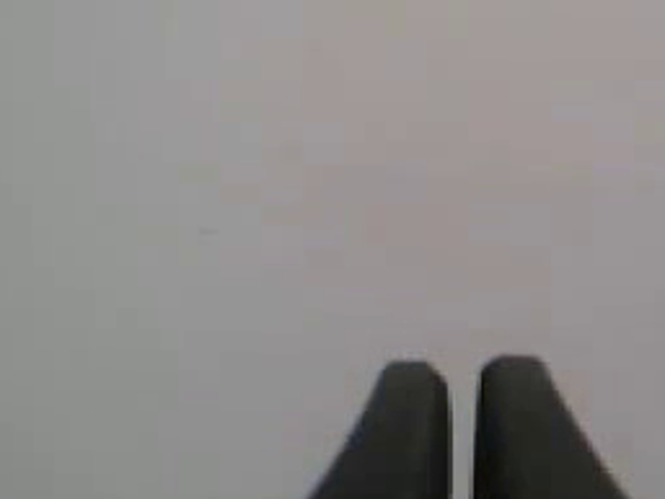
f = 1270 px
depth from camera for the spot at pixel (x=415, y=32)
(in inches)
~13.0 inches

Give the depth of the spot at pixel (x=236, y=339) relative to the camera. (in inches)
~12.6 inches

Identify the one closer to the camera: the spot at pixel (x=73, y=303) or the spot at pixel (x=560, y=477).
the spot at pixel (x=560, y=477)

Camera-to-spot at pixel (x=112, y=143) range? (in inches)
~12.8 inches

